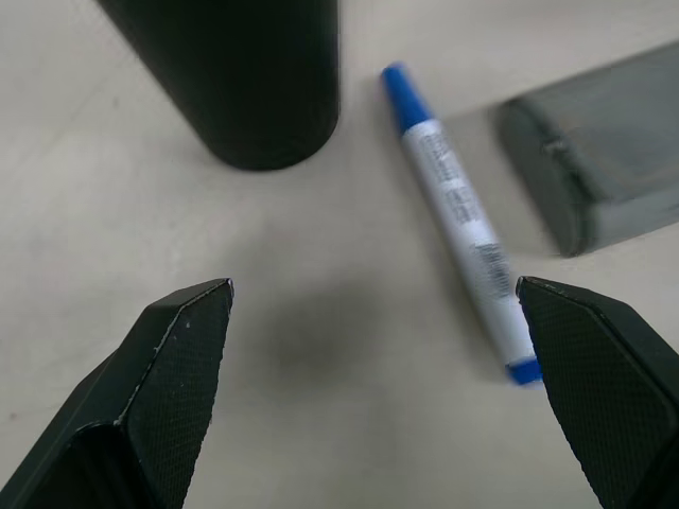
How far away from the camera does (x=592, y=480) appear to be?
0.240 feet

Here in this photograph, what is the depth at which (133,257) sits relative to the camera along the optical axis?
0.16 metres

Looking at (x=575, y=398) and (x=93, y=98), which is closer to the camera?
(x=575, y=398)

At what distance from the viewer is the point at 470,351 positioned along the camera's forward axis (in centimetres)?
14.0

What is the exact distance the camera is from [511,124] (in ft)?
0.51

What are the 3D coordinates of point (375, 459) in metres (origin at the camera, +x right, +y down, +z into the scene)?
(0.010, 0.060, 0.123)

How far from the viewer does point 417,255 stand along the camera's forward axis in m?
0.15

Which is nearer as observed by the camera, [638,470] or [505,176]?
[638,470]

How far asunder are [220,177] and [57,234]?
0.231 ft

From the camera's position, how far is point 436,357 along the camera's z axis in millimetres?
140

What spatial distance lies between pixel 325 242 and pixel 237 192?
43 millimetres

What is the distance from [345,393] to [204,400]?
6.2 cm

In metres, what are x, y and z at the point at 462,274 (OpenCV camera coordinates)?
(0.044, 0.006, 0.151)

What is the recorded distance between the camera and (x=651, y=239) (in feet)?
0.49

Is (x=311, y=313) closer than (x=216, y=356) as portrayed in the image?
No

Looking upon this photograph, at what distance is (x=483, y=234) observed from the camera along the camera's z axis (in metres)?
0.14

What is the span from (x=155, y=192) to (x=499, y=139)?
141 mm
